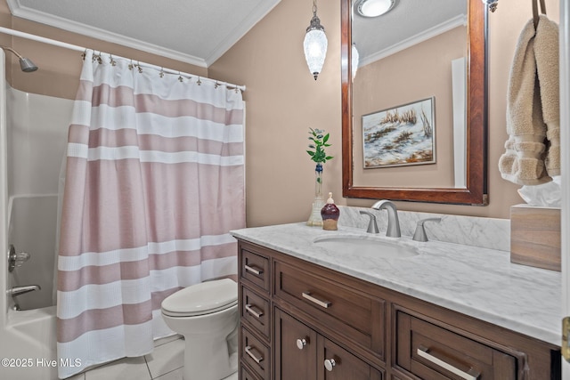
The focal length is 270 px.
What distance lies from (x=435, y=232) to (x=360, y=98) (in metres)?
0.77

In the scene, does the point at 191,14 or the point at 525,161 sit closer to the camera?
the point at 525,161

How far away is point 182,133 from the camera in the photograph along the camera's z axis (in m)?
2.07

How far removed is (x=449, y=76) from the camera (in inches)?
42.7

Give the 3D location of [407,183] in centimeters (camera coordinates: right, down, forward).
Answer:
(55, -3, 123)

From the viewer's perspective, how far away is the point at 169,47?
107 inches

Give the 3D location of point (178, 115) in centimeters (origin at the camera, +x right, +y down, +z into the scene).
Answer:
(-82, -57, 209)

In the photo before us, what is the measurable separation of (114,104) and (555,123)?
2.15 metres

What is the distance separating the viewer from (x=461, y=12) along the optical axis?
1.05 m

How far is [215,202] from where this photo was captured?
2.23 metres

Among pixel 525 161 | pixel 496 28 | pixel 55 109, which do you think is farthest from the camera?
pixel 55 109

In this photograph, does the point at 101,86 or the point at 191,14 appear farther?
the point at 191,14

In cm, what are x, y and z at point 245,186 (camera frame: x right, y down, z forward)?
(-35, -3, 239)

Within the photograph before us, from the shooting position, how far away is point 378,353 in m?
0.70

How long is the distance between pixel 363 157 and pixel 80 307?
6.12 ft

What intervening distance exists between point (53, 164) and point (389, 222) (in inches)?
96.5

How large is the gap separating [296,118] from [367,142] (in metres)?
0.62

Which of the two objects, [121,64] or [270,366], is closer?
[270,366]

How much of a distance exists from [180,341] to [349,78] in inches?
84.7

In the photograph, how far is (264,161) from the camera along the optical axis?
2.16 metres

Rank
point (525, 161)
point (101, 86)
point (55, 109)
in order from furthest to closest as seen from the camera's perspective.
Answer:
1. point (55, 109)
2. point (101, 86)
3. point (525, 161)

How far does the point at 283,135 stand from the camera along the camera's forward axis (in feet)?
6.45

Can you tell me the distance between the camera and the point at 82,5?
82.3 inches
